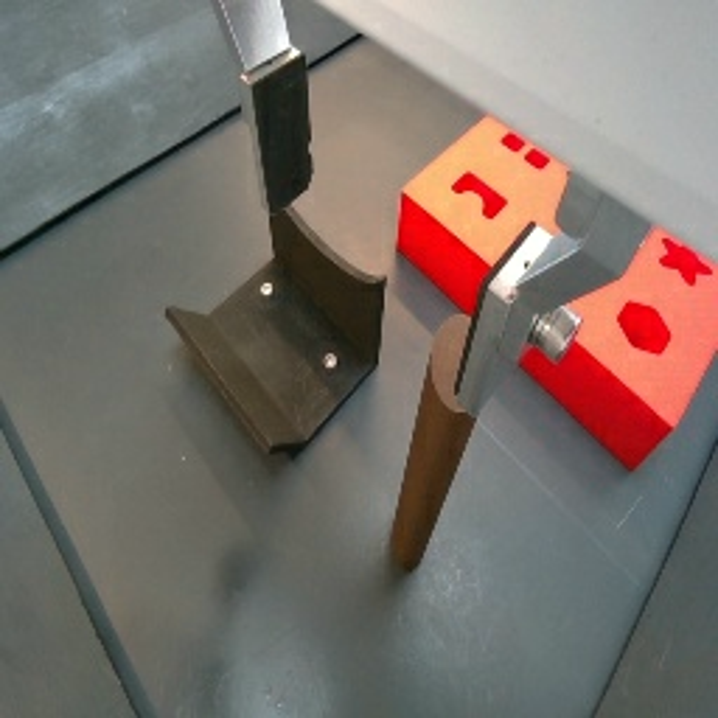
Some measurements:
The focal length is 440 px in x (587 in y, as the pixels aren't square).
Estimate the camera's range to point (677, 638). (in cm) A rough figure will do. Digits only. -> 24
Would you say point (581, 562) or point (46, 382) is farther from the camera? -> point (46, 382)
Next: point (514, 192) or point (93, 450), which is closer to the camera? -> point (93, 450)
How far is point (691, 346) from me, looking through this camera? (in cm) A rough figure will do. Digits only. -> 29
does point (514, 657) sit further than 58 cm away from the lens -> No
